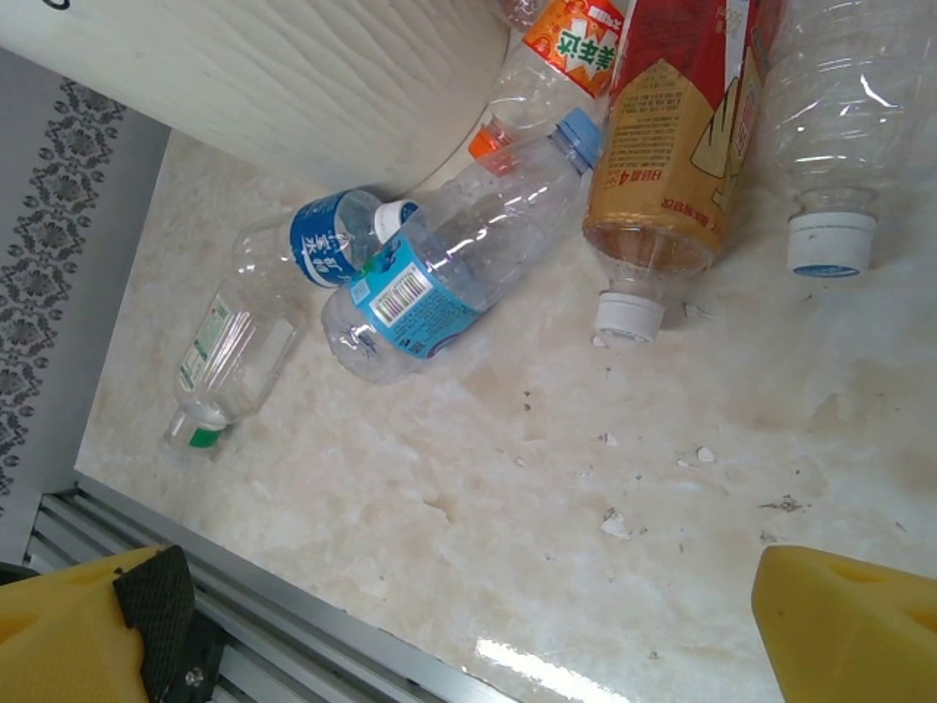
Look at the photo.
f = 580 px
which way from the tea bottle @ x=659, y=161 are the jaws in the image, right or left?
left
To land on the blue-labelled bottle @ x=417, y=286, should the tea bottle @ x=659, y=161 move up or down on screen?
down
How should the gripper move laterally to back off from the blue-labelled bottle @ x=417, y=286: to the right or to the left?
right
